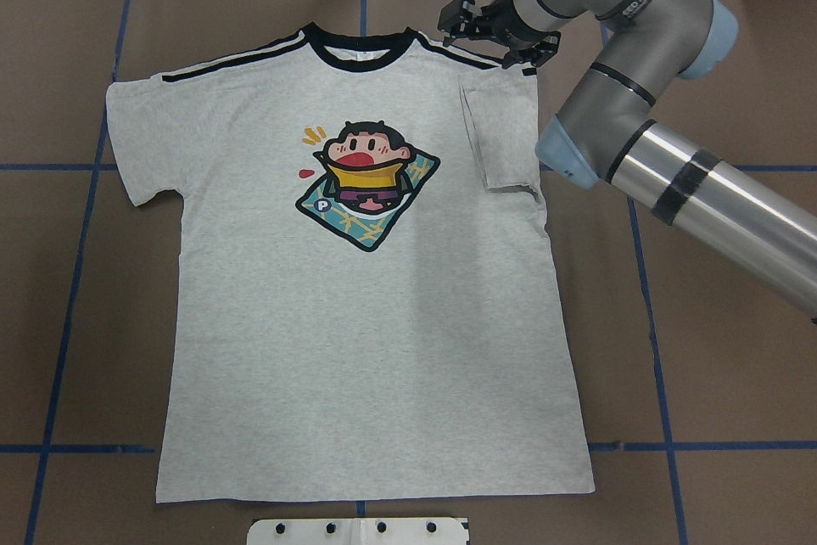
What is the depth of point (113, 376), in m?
0.79
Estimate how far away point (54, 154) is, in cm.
89.9
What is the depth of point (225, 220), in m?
0.86
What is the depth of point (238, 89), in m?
0.94
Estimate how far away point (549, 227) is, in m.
0.86
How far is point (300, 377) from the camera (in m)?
0.79
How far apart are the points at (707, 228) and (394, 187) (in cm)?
44.6
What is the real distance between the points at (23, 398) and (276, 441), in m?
0.34
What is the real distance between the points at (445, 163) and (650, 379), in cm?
41.2
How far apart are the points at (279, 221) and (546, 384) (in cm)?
43.4
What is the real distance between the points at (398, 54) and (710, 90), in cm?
50.6
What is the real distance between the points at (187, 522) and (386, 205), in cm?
48.6
